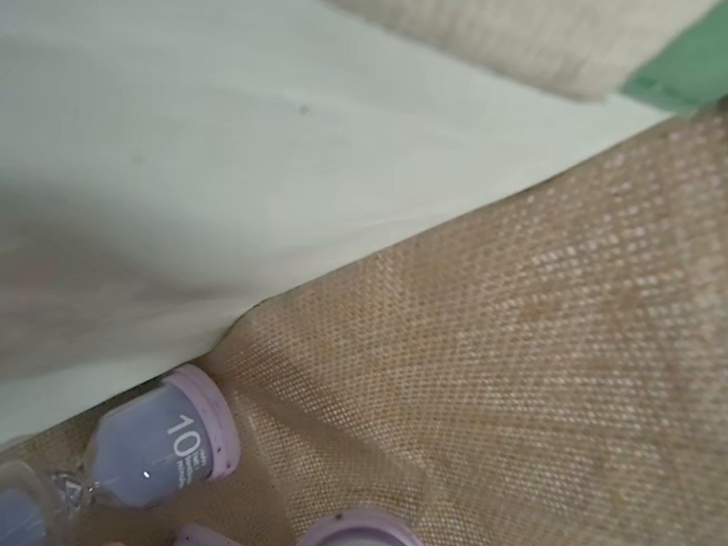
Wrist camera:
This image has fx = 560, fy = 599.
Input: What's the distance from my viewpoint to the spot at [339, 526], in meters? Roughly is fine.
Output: 0.10 m
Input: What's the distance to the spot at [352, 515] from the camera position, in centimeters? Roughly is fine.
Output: 11 cm
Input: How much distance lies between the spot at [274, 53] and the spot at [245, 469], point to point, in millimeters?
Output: 202 mm
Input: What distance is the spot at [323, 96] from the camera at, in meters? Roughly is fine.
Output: 0.06 m
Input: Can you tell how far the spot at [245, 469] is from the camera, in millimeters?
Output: 224 mm
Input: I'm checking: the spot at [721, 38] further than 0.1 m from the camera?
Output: no
